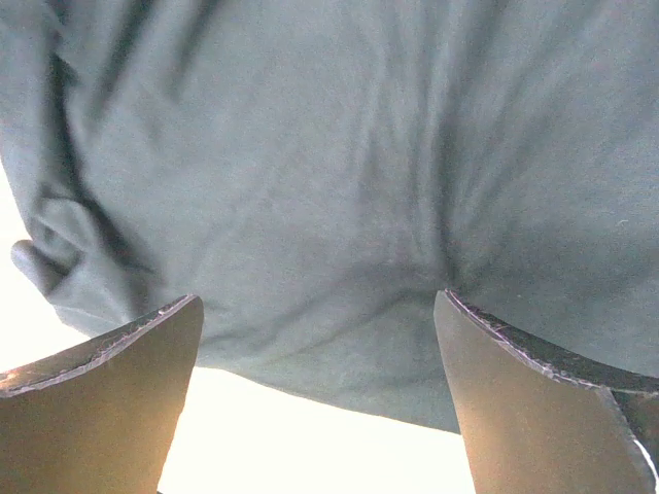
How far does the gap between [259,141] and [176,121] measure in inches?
2.51

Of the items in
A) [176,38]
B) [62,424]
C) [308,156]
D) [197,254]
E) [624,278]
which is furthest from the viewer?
[197,254]

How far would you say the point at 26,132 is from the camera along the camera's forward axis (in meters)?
0.327

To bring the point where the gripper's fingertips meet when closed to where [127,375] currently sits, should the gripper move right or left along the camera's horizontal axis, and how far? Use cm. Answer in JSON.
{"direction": "left", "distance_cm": 4.3}

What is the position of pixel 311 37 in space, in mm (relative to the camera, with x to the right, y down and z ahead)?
(-9, -97, 185)

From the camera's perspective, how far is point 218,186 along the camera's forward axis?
23.6 cm

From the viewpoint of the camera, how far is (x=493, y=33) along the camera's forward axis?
0.491ft

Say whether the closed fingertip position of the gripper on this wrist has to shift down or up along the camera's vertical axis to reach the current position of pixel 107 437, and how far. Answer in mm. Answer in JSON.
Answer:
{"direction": "down", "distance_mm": 22}

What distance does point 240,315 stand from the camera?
253mm

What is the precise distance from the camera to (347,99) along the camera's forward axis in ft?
0.604

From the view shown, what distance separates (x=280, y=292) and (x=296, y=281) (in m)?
0.014

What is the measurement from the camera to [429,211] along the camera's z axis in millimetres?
178

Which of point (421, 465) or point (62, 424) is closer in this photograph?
point (62, 424)

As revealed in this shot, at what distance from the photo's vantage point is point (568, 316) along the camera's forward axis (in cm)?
16.0

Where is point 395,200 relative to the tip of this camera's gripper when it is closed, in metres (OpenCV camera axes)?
(0.034, -0.042, 0.035)

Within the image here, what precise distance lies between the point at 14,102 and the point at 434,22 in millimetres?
340

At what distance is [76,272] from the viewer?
1.115 feet

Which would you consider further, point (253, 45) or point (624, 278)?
point (253, 45)

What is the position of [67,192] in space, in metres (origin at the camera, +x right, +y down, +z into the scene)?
(-0.209, -0.045, 0.319)

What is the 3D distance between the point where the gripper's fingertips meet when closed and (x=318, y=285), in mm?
68

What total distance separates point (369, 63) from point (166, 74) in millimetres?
130

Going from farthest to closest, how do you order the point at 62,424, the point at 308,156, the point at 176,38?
the point at 176,38, the point at 308,156, the point at 62,424

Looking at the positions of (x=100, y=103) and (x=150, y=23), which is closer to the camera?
(x=150, y=23)

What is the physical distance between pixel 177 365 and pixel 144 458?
0.091ft

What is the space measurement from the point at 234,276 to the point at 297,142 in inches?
3.66

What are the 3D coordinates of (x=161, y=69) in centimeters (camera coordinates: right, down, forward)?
(-10.0, -10.6, 23.6)

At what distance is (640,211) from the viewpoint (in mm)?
140
